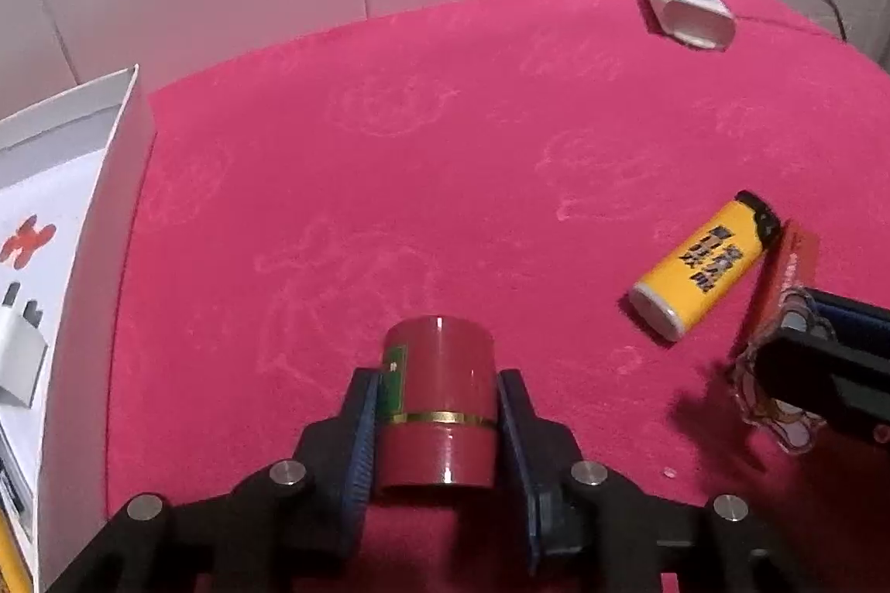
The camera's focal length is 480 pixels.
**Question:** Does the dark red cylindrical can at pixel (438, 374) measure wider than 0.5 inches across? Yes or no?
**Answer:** yes

